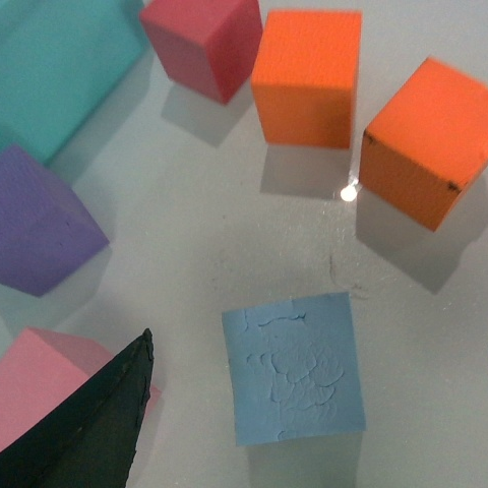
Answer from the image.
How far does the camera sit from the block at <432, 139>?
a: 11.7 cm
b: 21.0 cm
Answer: b: 21.0 cm
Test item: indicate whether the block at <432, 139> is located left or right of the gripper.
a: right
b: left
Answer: a: right
